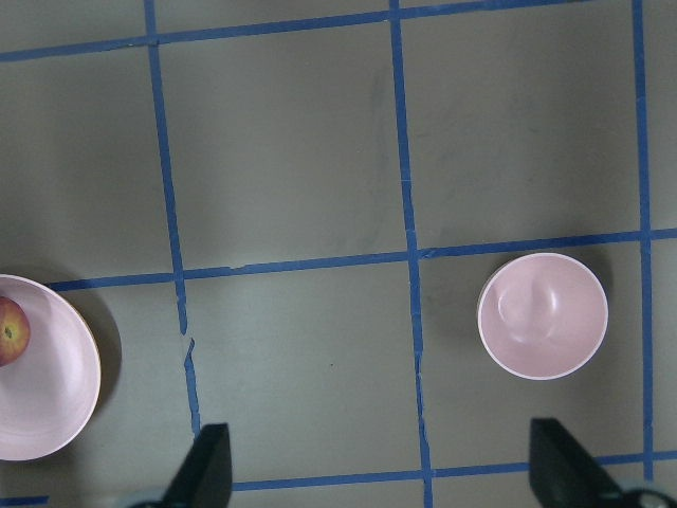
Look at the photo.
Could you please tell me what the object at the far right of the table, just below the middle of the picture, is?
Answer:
It is a small, round pink bowl.
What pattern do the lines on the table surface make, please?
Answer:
A grid of rectangles
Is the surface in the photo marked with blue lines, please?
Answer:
Yes, blue lines run across the surface.
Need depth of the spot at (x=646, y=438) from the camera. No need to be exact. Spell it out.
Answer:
fifty-two centimetres
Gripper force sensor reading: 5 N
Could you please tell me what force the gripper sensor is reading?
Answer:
The gripper force sensor is reading 5 N.
